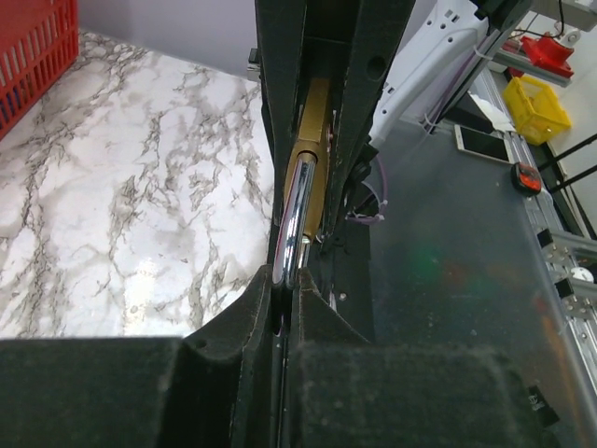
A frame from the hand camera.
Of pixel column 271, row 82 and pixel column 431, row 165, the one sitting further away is pixel column 431, row 165.
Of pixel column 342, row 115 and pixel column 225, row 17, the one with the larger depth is pixel column 225, row 17.
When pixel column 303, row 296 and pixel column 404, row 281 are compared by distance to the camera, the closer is pixel column 303, row 296.
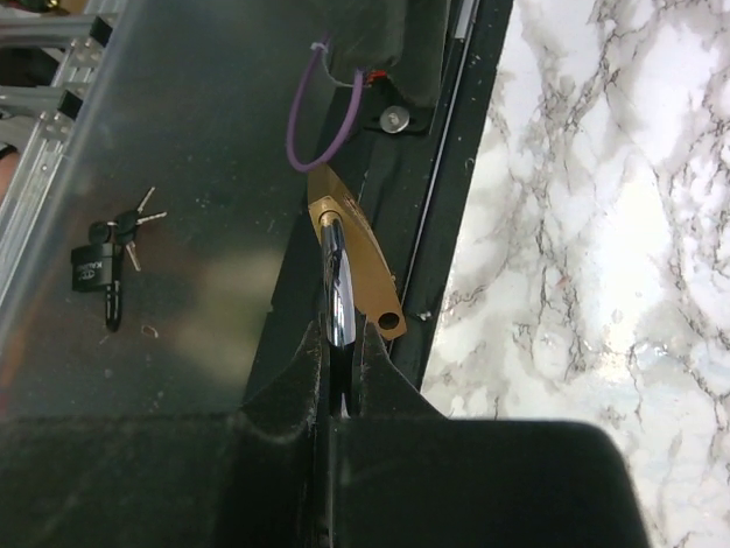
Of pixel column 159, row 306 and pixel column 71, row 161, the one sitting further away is pixel column 71, row 161.
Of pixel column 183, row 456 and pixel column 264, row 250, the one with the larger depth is pixel column 264, row 250.
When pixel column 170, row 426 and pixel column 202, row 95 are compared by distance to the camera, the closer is pixel column 170, row 426.
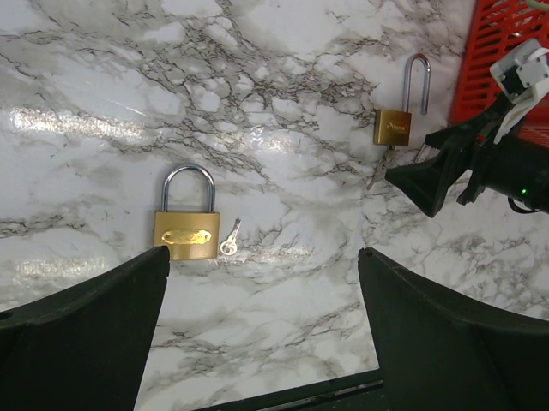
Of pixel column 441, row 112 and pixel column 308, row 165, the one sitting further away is pixel column 441, row 112.
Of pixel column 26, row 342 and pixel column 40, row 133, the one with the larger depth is pixel column 40, row 133.
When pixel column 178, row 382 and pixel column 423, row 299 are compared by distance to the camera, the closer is pixel column 423, row 299.
